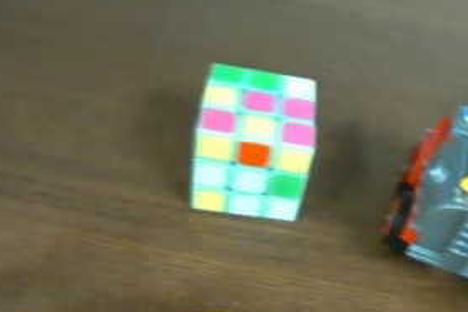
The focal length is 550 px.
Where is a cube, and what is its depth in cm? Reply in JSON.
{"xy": [254, 130], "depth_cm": 25.5}
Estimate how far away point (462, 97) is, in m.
0.407
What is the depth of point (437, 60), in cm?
43.6
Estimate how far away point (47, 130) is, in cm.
30.5
